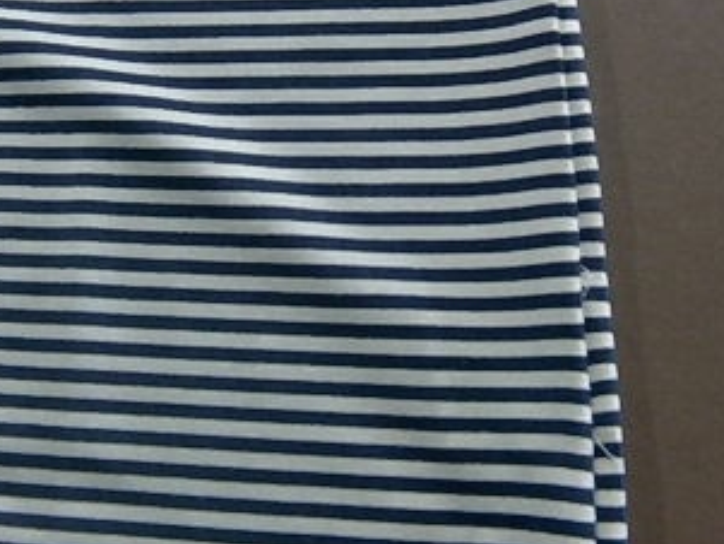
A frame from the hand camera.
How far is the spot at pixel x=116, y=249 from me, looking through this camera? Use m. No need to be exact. 0.26 m
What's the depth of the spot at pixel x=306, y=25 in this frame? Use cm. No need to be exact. 26 cm
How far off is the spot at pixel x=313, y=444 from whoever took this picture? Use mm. 244 mm
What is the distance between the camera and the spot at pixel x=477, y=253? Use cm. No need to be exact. 24 cm
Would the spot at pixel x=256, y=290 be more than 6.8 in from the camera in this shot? yes
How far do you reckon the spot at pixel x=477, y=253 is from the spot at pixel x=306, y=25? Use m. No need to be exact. 0.07 m
